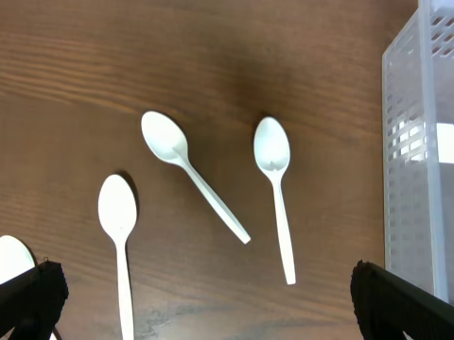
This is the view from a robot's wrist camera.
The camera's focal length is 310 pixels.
Q: My hand camera: how far up or down to the white basket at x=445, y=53 from my aim in millimetres? Reply in plain English.
A: Estimate: 40 mm up.
Q: Is 420 mm more than the distance from the fingertips to the spoon at x=270, y=144?
A: Yes.
Q: Is the white utensil handle at x=279, y=201 at a distance of less than 400 mm from the tips of the gripper fingers?
A: Yes.
Q: Lateral offset direction of the white basket relative to the TCP: left or right? Reply in plain English.
A: Confirmed: right.
Q: How much more must the gripper move forward for its fingers to be level with the white basket in millimetres? Reply in plain English.
A: It's 297 mm.
